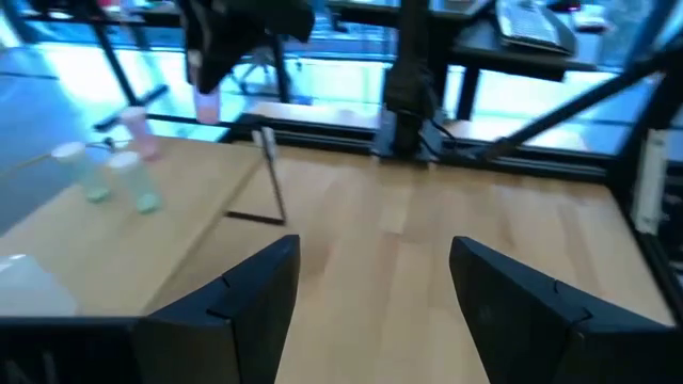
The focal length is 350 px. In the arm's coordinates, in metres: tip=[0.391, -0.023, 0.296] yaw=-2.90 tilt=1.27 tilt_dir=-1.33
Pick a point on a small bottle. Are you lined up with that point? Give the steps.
Small bottle: pixel (69, 154)
Going straight down, the gripper lands: below the image
Gap right in the image ≈ -0.284 m
Gap up in the image ≈ 0.216 m
Image right, in the arm's axes = (cos(yaw), sin(yaw)) = (cos(-2.90), sin(-2.90)) = (-0.971, -0.239)
Image up, in the arm's axes = (-sin(yaw), cos(yaw)) = (0.239, -0.971)
Move = gap right × image right + gap up × image up = -0.284 × (-0.971, -0.239) + 0.216 × (0.239, -0.971) = (0.327, -0.142) m
New position = tip + move = (0.391, -0.023) + (0.327, -0.142) = (0.718, -0.165) m
Length of the move = √(0.327² + (-0.142)²) = 0.357 m
Lined up (within 0.02 m)? 0.357 ≥ 0.02, so no
